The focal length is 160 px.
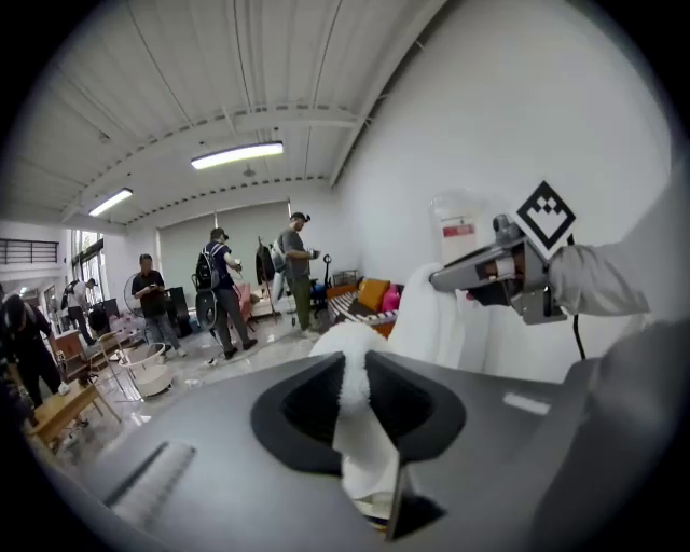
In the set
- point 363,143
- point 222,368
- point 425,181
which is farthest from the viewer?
point 363,143

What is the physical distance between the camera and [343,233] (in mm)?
3417

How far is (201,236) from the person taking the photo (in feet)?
8.894

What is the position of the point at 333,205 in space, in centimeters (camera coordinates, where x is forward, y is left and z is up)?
(336.4, 31.3, 151.6)

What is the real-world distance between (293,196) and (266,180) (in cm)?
66.1

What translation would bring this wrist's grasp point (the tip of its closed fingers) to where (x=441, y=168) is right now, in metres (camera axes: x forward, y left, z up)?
(0.817, -0.652, 0.802)

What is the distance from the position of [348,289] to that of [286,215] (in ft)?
6.942

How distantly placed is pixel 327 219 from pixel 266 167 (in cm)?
156.1

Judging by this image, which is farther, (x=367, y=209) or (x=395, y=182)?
(x=367, y=209)

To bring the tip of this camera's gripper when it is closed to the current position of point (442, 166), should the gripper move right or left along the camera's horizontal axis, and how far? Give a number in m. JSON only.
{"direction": "right", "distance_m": 0.655}

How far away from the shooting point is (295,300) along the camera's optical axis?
6.673 ft

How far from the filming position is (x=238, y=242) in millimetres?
3034

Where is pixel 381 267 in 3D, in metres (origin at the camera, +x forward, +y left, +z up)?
(2.093, -0.435, 0.087)

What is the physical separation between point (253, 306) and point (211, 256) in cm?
172.4

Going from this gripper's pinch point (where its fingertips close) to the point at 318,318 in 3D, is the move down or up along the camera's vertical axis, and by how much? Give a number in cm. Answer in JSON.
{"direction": "down", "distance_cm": 69.2}

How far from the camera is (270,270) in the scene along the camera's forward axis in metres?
2.871

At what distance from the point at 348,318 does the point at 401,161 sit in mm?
1652

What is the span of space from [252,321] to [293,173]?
308.4 centimetres

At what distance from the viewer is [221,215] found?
2873 millimetres

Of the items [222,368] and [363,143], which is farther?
[363,143]

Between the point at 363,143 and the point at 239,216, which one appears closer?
the point at 363,143

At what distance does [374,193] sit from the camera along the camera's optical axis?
1900 millimetres

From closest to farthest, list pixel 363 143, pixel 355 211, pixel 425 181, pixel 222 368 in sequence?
pixel 425 181, pixel 222 368, pixel 363 143, pixel 355 211

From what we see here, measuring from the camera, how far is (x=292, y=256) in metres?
1.879

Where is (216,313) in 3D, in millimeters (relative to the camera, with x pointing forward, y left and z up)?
(1555, 1540, -453)

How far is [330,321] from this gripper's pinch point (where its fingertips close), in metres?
2.458

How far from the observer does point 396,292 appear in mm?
1555
